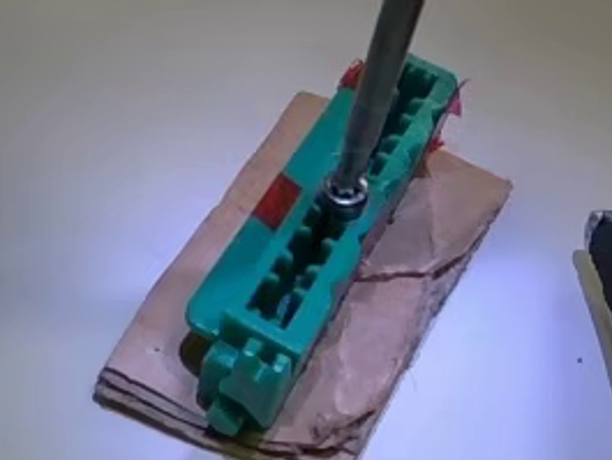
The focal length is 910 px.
From the lens, the green block at (319, 241) is about 3.6 in away.
Out of the surface at (144, 357) and the surface at (527, 183), the one further from the camera is the surface at (527, 183).
The surface at (197, 95) has a depth from the camera of 5.0 in.
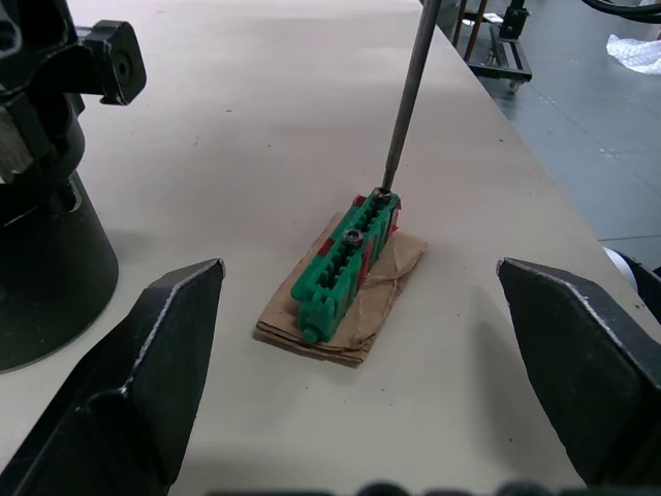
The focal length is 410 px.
From the lens, the green block at (345, 267) is about 3.9 in away.
Out of the surface at (468, 477) and the surface at (501, 168), the one further from the camera is the surface at (501, 168).
The surface at (327, 367) has a depth from the camera of 3.8 in.
